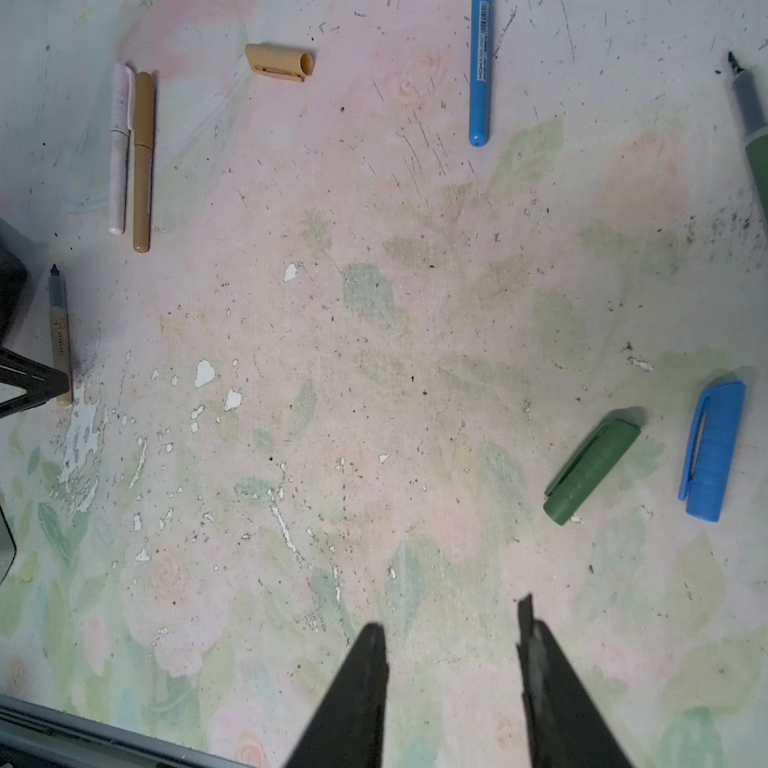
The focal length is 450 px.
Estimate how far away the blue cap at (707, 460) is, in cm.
18.5
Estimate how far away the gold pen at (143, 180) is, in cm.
35.2
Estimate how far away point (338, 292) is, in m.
0.29
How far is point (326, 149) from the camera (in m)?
0.30
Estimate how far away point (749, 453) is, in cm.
19.8
